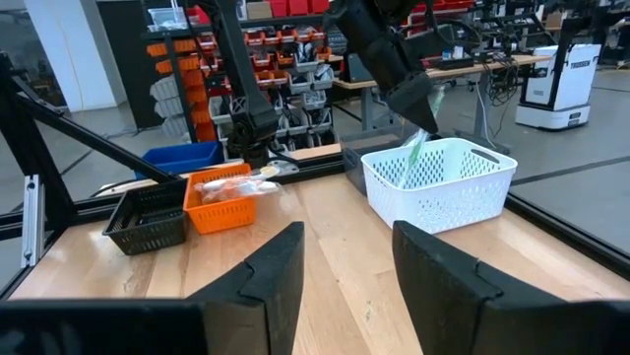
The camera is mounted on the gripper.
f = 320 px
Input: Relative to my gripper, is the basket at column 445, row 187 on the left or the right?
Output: right
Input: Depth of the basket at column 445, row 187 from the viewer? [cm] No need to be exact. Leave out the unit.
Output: 41
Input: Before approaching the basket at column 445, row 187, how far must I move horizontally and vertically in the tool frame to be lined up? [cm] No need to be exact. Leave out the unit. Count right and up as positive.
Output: (16, -10)
